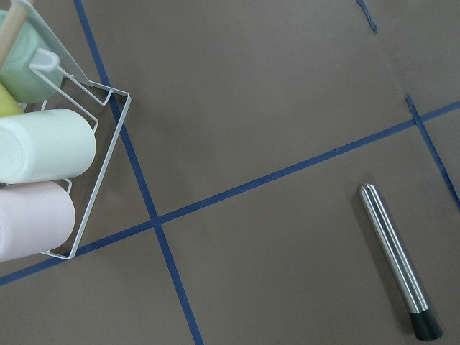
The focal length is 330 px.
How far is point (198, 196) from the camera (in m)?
0.447
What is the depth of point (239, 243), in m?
0.440
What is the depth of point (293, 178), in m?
0.459
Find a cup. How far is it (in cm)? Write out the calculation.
Location: (47, 145)
Edges: (42, 111), (50, 180)
Apparent size = √((50 - 42)² + (180 - 111)²) = 69 px
True size ≈ 6.6 cm
Distance from the camera = focal length × true size / apparent size = 330 × 6.6 / 69 = 31.6 cm
